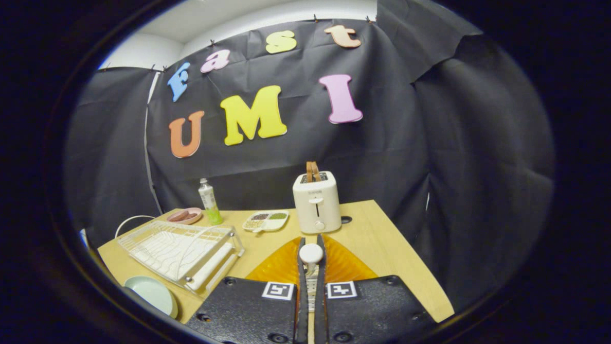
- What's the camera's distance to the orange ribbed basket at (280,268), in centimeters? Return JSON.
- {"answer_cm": 8.6}
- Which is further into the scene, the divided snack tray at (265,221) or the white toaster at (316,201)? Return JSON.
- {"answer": "divided snack tray"}
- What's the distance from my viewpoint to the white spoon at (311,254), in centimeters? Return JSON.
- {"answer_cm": 9.9}
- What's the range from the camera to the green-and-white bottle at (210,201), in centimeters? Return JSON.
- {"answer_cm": 56.2}
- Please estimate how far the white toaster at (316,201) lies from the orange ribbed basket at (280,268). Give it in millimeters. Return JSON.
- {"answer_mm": 340}
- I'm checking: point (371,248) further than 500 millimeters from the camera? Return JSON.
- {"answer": false}
